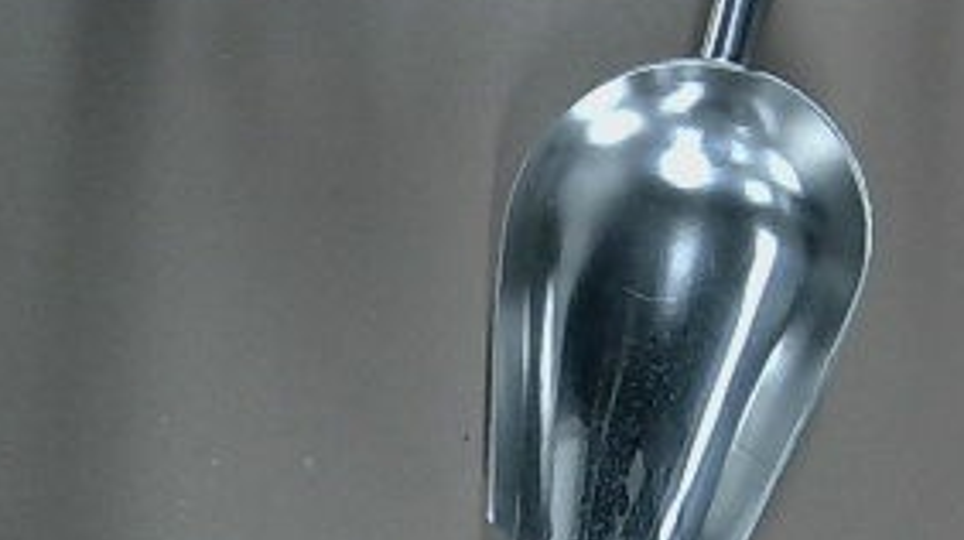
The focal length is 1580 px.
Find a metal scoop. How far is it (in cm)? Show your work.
Pixel: (685, 240)
Edge pixels: (580, 100), (870, 212)
Apparent size = sqrt((870 - 580)**2 + (212 - 100)**2) = 311 px
Real size ~ 8.4 cm
Distance = focal length * real size / apparent size = 1580 * 8.4 / 311 = 42.7 cm
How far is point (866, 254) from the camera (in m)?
0.43
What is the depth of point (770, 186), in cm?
42.7
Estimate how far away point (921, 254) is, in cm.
46.4
